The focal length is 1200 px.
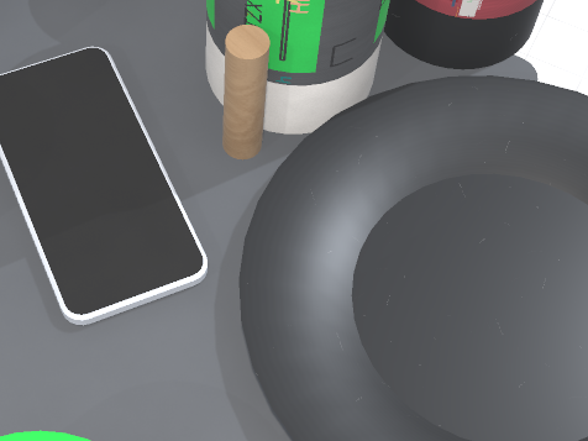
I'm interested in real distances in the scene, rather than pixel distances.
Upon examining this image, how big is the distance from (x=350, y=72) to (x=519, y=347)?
0.495 ft

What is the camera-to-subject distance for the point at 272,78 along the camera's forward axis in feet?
1.87

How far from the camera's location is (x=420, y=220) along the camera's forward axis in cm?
58.0

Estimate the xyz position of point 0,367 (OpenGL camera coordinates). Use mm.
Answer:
(-131, -65, -530)

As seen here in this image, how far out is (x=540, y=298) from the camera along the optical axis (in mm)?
563

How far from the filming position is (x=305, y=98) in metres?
0.58

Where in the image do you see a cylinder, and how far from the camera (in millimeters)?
[245, 90], 548 millimeters

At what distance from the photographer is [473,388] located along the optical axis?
0.54 m

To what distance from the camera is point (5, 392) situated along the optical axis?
1.721ft

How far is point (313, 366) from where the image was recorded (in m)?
0.53

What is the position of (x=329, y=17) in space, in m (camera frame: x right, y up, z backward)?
(0.015, 0.089, -0.532)

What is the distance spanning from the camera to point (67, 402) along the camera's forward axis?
1.720 feet

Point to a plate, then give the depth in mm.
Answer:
(499, 318), 556 mm
